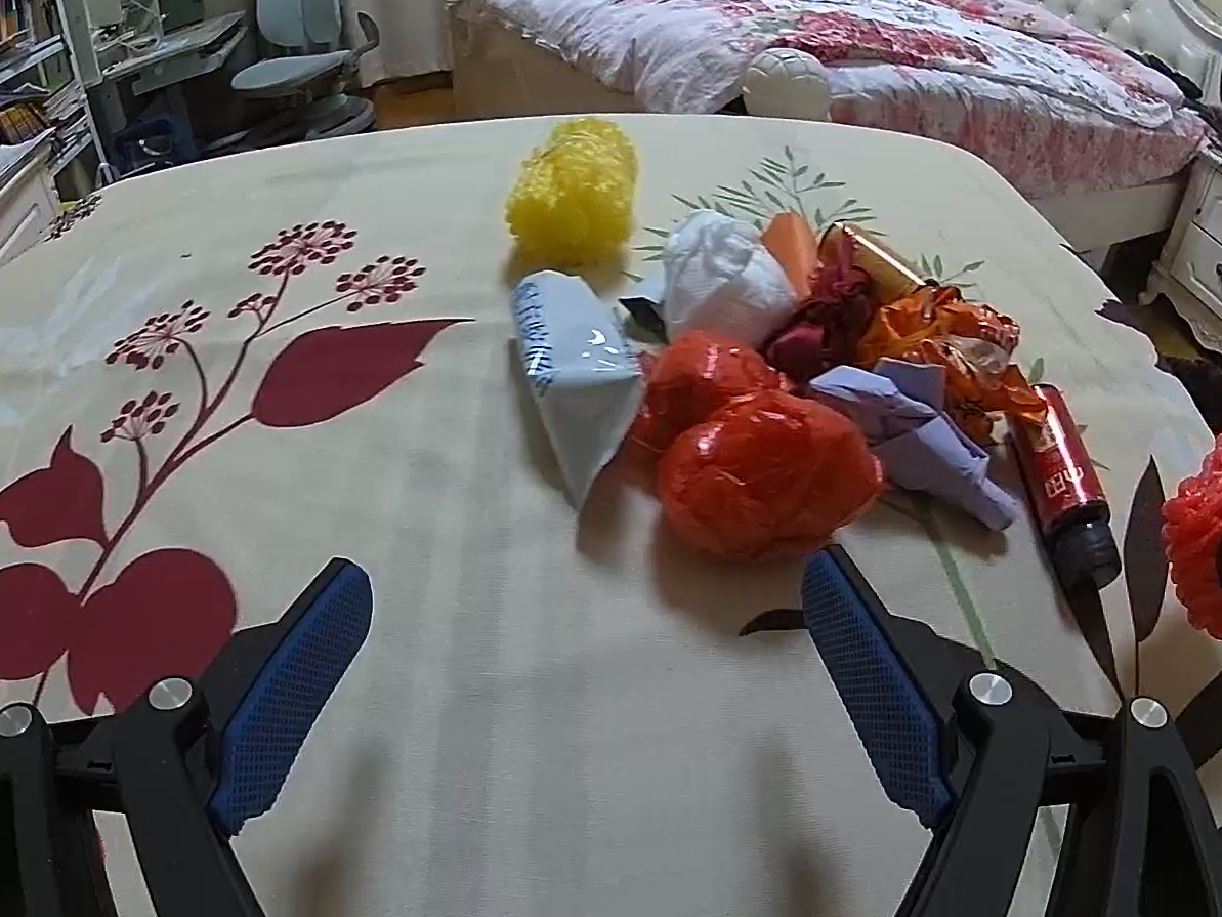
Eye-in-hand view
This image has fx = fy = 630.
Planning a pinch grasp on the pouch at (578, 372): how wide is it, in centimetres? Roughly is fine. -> 3 cm
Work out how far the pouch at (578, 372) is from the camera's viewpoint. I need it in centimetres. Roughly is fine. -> 18 cm
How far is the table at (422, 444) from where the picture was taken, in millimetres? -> 192 mm
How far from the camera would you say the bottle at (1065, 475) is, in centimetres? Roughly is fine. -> 15 cm
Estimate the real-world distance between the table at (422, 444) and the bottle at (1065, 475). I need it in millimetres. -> 202 mm
